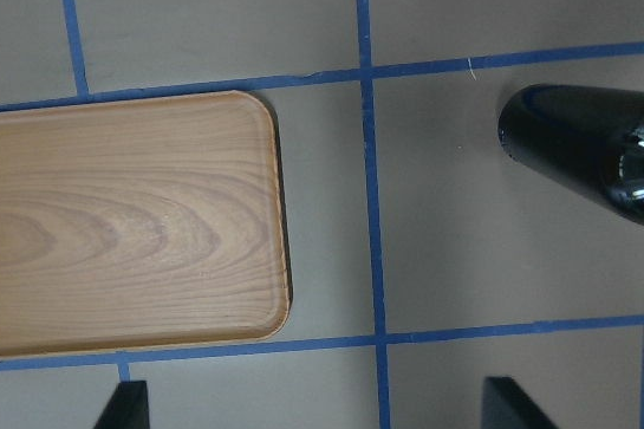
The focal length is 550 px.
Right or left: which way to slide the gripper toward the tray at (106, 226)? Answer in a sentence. The lateral correction needed for the tray at (106, 226) is to the left.
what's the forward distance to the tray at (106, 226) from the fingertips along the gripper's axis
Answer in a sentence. The tray at (106, 226) lies ahead of the gripper tips, along the gripper axis, by 332 millimeters.
